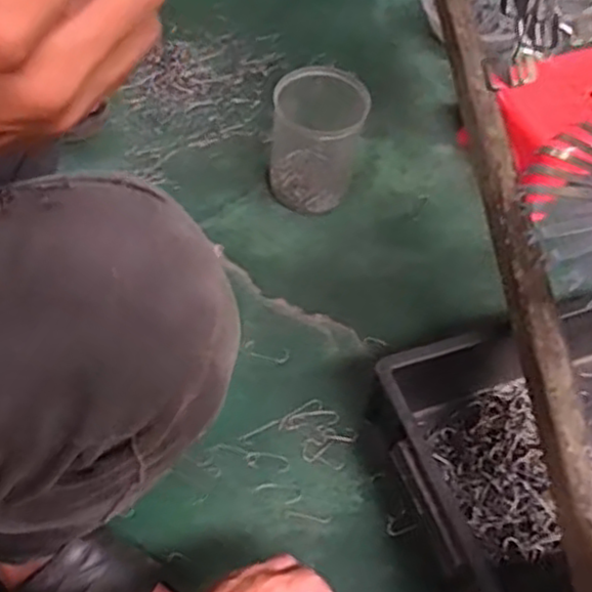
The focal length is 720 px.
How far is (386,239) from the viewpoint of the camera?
852 millimetres

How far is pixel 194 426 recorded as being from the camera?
0.28 meters

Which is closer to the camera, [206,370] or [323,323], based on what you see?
[206,370]

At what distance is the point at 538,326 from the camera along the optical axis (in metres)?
0.60

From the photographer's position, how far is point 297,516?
660 mm

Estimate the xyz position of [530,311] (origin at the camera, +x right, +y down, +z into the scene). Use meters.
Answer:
(0.193, 0.013, 0.601)

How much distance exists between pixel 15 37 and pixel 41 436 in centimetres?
12.7

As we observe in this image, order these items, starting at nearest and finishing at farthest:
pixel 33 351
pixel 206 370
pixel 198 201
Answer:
1. pixel 33 351
2. pixel 206 370
3. pixel 198 201

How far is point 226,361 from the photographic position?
0.882ft

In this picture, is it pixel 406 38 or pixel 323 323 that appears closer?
pixel 323 323

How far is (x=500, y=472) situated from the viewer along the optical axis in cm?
64.9

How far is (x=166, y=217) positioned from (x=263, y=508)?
1.516 feet

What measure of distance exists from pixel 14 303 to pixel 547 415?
0.44m

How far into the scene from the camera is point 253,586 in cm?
47.3

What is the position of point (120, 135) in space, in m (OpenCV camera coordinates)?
(-0.222, -0.202, 0.902)

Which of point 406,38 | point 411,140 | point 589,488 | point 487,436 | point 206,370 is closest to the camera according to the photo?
point 206,370

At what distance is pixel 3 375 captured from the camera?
23.0 cm

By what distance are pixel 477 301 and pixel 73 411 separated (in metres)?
0.63

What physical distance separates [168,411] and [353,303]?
56.1cm

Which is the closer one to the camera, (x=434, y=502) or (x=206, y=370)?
(x=206, y=370)

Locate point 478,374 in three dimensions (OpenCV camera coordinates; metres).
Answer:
(0.182, 0.078, 0.724)

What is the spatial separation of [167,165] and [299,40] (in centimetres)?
30.6

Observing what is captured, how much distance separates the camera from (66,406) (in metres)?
0.23
